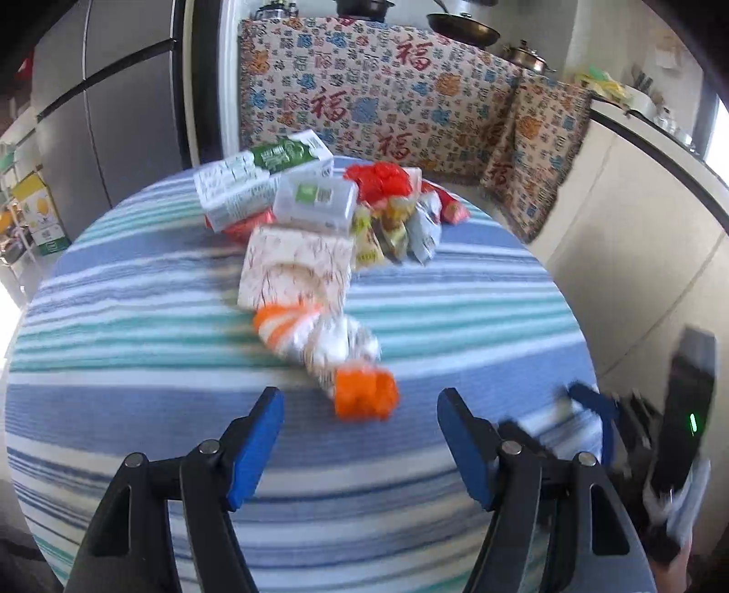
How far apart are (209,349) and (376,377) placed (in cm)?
12.9

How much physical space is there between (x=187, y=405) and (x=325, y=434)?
10.0 cm

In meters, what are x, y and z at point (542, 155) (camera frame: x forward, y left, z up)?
(0.666, -0.614, 0.532)

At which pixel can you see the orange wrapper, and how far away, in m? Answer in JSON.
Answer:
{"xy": [364, 394], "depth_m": 0.154}

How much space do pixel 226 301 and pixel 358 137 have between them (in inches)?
33.33

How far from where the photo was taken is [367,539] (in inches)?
5.09

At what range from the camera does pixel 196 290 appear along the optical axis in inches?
8.79

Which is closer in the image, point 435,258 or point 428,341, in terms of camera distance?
point 428,341

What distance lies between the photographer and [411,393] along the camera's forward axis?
197 mm

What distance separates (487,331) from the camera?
0.244m

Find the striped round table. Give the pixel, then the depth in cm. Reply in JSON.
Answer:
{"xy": [136, 319], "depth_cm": 19.3}

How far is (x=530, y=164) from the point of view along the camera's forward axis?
728mm

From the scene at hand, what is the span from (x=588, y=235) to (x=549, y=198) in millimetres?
197

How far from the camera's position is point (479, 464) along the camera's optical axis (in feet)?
0.225

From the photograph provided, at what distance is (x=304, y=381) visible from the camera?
0.625ft

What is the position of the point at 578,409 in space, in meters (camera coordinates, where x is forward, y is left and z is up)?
(0.202, -0.220, -0.094)

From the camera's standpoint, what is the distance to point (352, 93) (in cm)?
67.7

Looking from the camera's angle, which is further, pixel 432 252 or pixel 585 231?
pixel 585 231

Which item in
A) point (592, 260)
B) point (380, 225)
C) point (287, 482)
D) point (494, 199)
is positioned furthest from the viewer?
point (494, 199)
